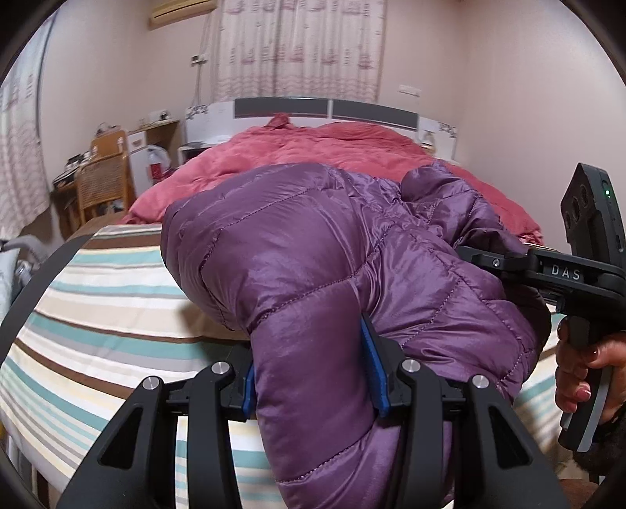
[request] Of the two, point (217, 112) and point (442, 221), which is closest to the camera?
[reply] point (442, 221)
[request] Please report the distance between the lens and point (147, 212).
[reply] 57.4 centimeters
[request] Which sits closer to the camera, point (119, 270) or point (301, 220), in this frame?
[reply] point (301, 220)
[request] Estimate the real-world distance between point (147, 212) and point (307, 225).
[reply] 66.6 centimeters
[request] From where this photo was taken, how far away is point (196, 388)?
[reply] 6.7 centimeters
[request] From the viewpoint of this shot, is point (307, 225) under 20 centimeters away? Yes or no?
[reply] yes
